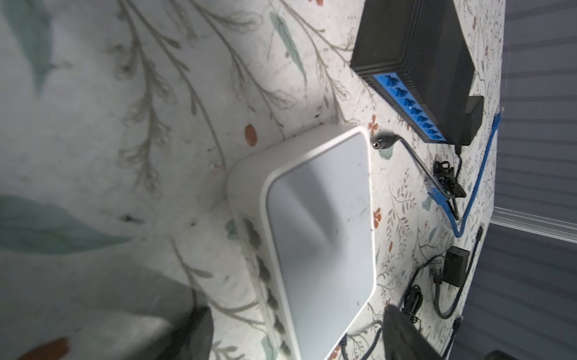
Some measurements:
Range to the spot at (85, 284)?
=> Approx. 7.0 cm
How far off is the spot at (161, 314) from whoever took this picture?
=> Approx. 8.5 cm
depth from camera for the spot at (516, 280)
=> Approx. 66.3 cm
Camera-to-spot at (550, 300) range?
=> Approx. 60.8 cm
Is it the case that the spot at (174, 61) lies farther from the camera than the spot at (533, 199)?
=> No
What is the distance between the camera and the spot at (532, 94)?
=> Approx. 48.2 cm
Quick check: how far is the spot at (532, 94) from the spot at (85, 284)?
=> Approx. 72.0 cm
